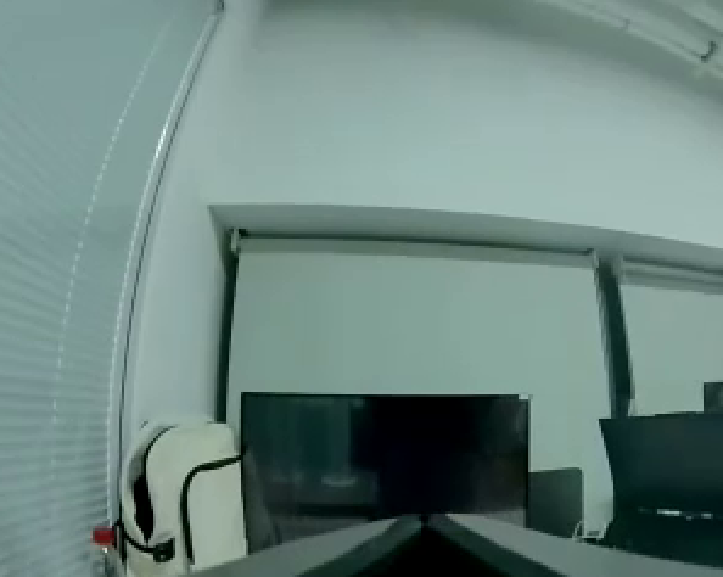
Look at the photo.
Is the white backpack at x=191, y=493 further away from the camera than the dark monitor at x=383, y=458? no
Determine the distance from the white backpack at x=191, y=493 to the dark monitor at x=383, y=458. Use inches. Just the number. 14.7
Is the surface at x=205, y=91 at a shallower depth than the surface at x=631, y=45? yes
